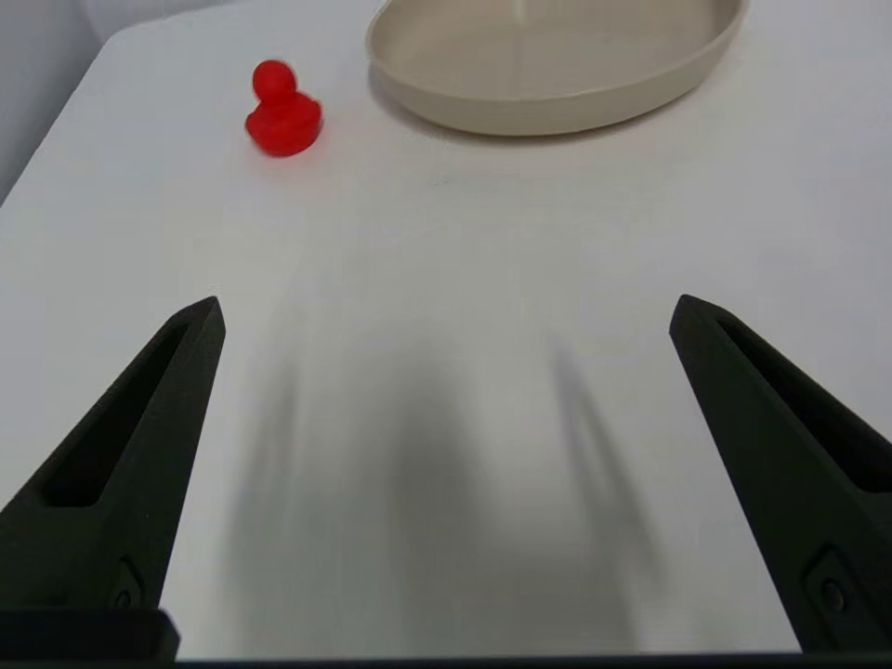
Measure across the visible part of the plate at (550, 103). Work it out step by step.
True size: about 18.2 cm
Edge pixels: (370, 68), (714, 68)
Size in the image = 714 - 370 = 344 px
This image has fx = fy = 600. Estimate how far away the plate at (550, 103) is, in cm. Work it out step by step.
Distance = focal length * true size / size in the image = 600 * 18.2 / 344 = 31.7 cm
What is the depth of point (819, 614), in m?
0.08
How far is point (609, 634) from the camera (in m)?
0.16
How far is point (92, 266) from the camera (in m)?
0.32
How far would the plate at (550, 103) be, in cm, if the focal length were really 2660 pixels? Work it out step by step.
Distance = focal length * true size / size in the image = 2660 * 18.2 / 344 = 140.7 cm
